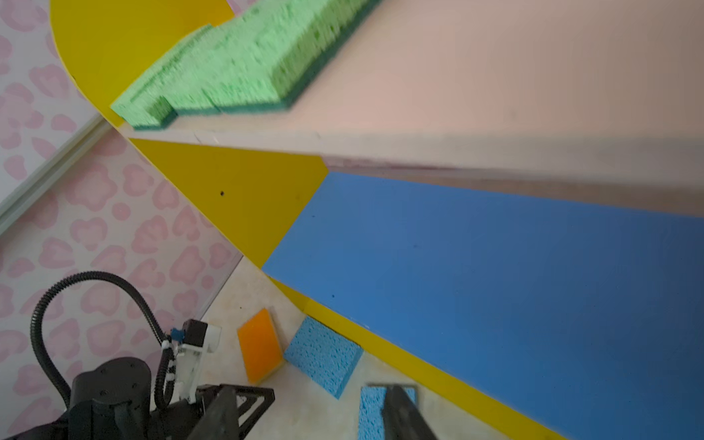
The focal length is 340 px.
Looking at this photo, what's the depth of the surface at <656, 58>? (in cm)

Approximately 8.9cm

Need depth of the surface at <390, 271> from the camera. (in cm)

Approximately 40.7cm

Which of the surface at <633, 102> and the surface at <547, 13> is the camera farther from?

The surface at <547, 13>

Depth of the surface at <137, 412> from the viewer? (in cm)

Approximately 30.4cm

